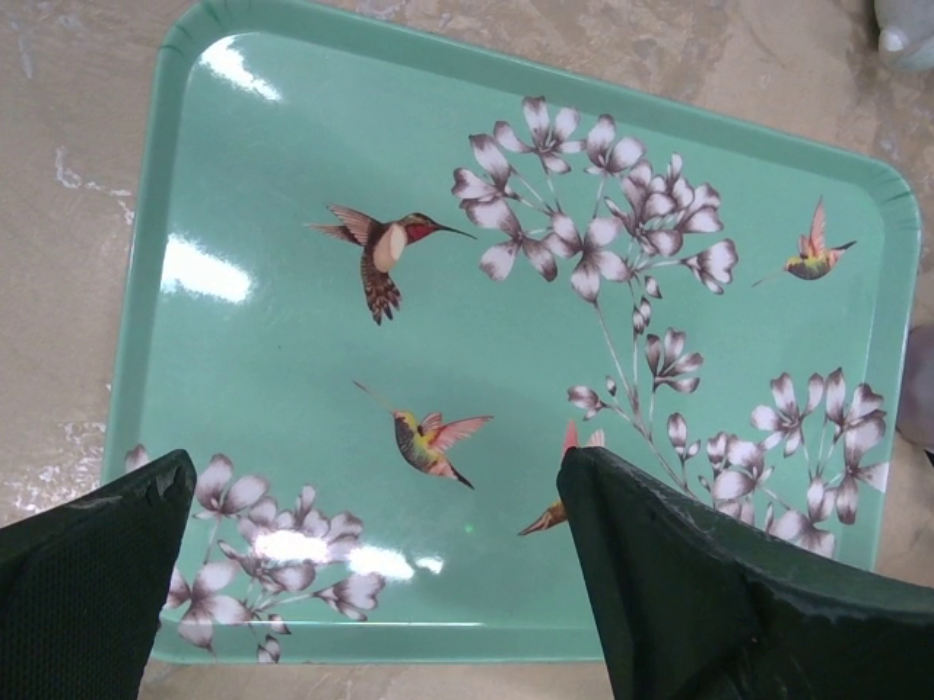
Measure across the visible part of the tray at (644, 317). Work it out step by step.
Physical span: about 31.2 cm
Edges: (468, 661), (549, 69)
Span in the image = sqrt((549 - 468)^2 + (661 - 69)^2) = 598 px
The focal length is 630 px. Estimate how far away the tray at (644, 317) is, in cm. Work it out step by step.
Distance from the camera = focal length * physical span / span in the image = 630 * 31.2 / 598 = 32.9 cm
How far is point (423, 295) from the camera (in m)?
0.319
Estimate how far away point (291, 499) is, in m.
0.307
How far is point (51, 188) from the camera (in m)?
0.276
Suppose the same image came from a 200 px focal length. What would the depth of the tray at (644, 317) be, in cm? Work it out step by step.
Distance from the camera = focal length * physical span / span in the image = 200 * 31.2 / 598 = 10.4 cm
